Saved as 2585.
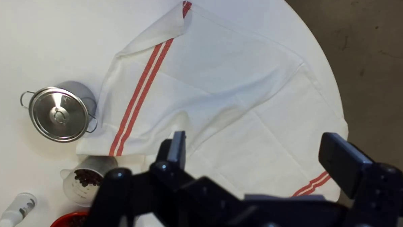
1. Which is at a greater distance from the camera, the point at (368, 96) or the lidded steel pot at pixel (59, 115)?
The point at (368, 96).
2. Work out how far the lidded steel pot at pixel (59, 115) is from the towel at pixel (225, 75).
0.31 m.
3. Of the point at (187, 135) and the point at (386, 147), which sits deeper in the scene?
The point at (386, 147).
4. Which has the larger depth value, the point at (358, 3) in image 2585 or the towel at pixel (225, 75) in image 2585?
The point at (358, 3) in image 2585.
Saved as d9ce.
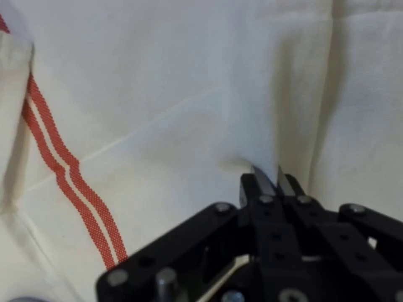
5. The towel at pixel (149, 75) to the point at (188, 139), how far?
0.05 m.
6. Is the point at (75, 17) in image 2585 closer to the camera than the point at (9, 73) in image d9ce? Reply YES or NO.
NO.
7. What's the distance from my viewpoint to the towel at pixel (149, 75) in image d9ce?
0.21 m.
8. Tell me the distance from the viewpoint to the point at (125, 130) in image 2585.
0.51 m.
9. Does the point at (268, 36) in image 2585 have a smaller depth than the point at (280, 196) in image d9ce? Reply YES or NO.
NO.
